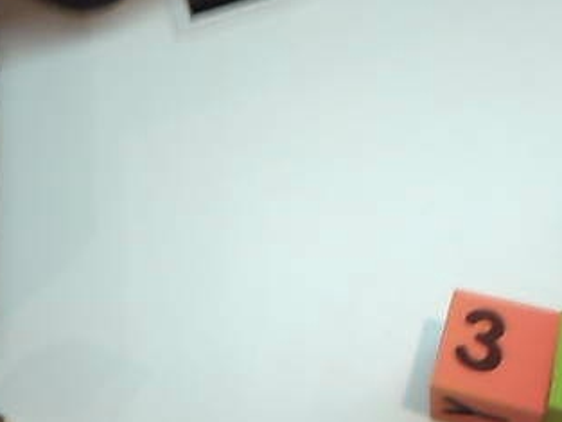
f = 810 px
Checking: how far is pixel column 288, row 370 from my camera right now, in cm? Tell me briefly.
That's 43.1 cm.
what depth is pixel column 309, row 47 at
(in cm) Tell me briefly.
The depth is 55.2 cm.
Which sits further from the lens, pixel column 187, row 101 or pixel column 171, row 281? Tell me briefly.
Pixel column 187, row 101 lies farther out.
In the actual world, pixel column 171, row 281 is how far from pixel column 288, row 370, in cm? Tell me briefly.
~9.0 cm
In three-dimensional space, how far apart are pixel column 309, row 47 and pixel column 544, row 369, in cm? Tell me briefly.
It's about 28.2 cm.
